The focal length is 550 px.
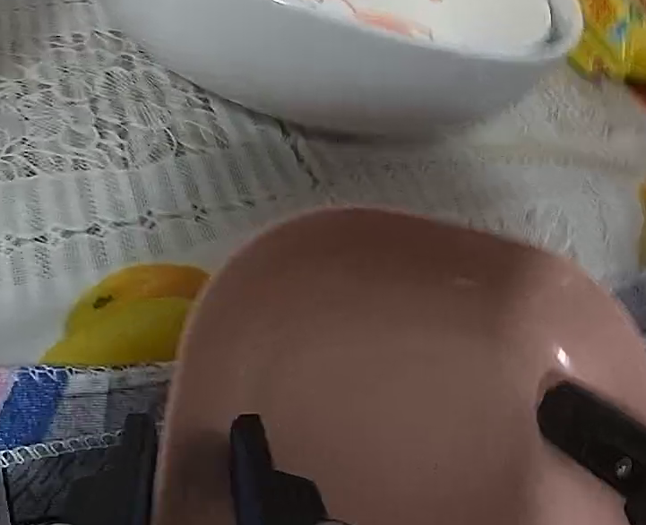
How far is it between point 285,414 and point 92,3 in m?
0.18

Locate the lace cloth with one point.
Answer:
(21, 172)

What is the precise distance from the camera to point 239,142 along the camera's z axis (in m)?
0.18

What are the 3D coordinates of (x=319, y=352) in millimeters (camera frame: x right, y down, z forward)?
(-1, 22, 137)

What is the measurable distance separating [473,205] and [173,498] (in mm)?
142

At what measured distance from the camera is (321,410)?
5.16 inches

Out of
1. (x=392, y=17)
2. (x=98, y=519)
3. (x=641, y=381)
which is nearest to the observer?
(x=98, y=519)

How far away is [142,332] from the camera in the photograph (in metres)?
0.13

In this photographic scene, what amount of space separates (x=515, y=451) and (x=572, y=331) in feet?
0.13

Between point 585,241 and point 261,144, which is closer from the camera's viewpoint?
point 261,144

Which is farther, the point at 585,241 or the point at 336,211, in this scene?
the point at 585,241

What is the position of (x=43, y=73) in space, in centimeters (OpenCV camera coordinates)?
(-9.6, -7.0, 17.1)

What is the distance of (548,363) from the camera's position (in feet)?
0.52

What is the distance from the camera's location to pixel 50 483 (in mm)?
102

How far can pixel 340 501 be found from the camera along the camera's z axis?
0.12 m

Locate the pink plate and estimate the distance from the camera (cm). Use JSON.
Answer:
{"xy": [389, 387], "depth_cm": 14.0}

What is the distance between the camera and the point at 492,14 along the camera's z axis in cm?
21.6

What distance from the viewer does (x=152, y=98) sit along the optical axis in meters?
0.18

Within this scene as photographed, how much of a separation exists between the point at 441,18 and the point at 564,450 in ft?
0.61
